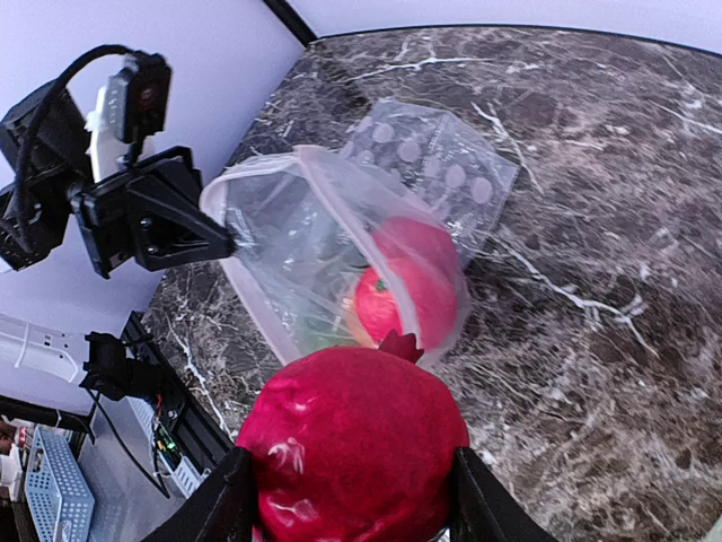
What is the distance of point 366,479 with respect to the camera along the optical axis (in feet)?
0.252

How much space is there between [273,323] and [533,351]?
0.738 feet

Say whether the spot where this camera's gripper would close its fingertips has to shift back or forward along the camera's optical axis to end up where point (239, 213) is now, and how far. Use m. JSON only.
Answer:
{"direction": "forward", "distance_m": 0.129}

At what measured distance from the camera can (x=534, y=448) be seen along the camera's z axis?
0.280m

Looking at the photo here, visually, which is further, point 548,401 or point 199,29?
point 199,29

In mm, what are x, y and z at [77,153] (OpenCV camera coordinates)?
(-209, -91, 235)

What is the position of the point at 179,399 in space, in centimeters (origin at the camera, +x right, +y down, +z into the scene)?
(-25.9, 19.3, 52.7)

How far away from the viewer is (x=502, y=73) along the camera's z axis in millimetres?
443

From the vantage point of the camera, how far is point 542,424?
0.937 ft

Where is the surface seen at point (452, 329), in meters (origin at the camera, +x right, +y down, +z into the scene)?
(0.069, 0.039, 0.252)

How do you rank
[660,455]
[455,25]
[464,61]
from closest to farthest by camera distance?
[660,455] < [464,61] < [455,25]

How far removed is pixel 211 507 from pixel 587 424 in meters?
0.312

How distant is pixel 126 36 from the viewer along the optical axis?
0.532m

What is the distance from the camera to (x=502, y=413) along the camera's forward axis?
12.10 inches

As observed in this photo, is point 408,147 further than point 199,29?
No

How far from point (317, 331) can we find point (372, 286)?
0.178 ft

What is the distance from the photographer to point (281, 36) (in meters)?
0.757

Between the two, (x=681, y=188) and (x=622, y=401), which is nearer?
(x=622, y=401)

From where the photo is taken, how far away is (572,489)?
248mm

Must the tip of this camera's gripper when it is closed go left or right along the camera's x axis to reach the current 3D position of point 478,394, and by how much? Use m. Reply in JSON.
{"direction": "right", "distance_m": 0.116}

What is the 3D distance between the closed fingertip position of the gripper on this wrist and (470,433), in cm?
26.3

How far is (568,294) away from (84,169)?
1.388ft

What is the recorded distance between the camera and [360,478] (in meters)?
0.077

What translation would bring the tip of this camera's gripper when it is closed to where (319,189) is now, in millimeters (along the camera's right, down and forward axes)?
(-15, -91, 88)

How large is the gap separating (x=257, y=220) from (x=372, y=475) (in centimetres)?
17.9

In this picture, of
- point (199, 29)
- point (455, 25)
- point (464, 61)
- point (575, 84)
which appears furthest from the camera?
point (199, 29)

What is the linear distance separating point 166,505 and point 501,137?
0.694m
